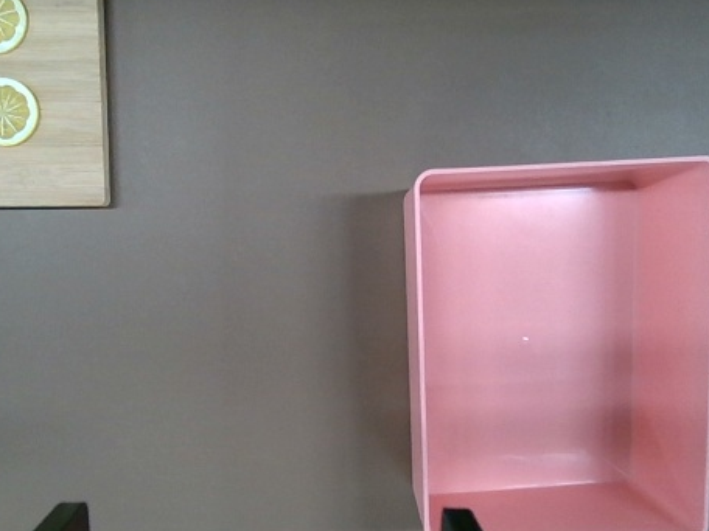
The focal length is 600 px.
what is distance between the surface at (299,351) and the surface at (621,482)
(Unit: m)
approx 0.348 m
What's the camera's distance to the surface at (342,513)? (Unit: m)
Depth: 0.585 m.
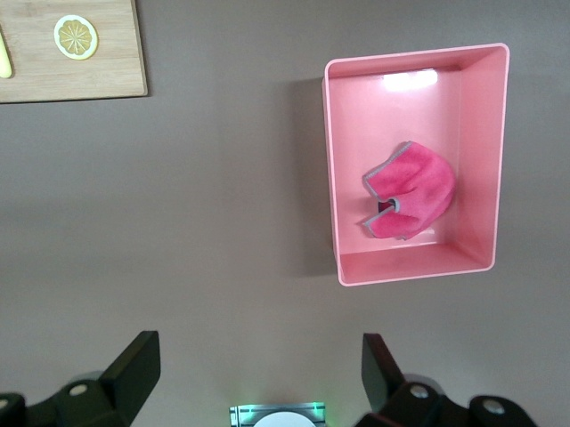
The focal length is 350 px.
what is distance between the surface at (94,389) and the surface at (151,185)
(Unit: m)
approx 0.503 m
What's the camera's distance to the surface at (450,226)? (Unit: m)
Depth: 0.613 m.
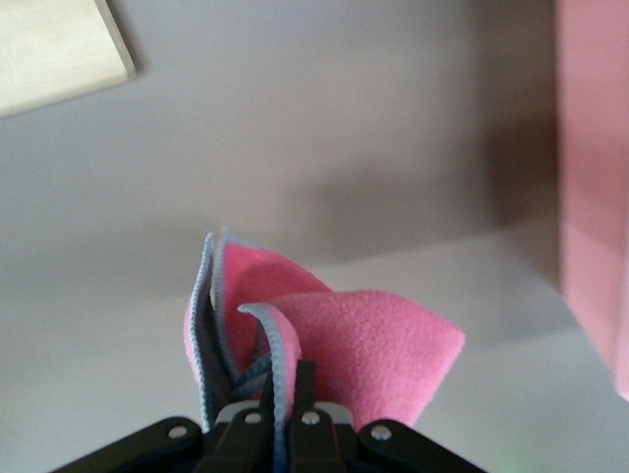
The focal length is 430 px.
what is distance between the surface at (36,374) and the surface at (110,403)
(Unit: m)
approx 0.076 m
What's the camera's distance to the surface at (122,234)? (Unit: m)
Depth: 0.347 m.
